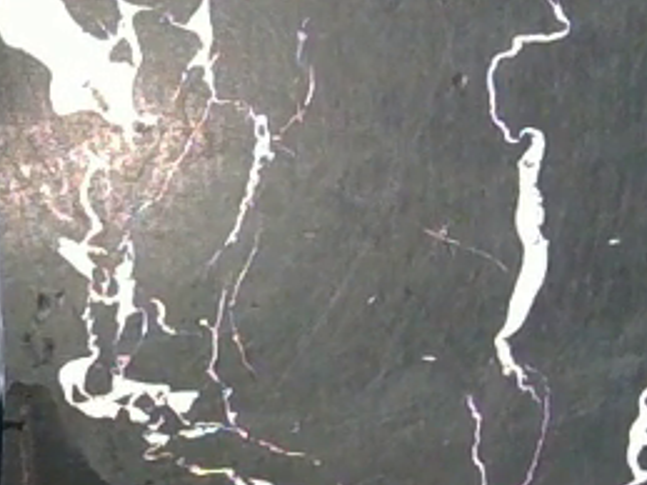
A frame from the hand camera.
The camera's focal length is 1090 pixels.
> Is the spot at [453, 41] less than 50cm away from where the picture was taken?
yep
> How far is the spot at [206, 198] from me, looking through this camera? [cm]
In camera coordinates, the spot at [206, 198] has a depth of 22.0cm.
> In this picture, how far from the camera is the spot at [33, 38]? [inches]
The depth of the spot at [33, 38] is 7.6in.
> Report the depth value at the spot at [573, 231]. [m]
Relative to the camera, the spot at [573, 231] sits at a depth of 0.255m.
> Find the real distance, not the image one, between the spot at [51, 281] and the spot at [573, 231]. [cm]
Between the spot at [51, 281] and the spot at [573, 231], the distance is 11.4cm.
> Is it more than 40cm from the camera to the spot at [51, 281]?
nope
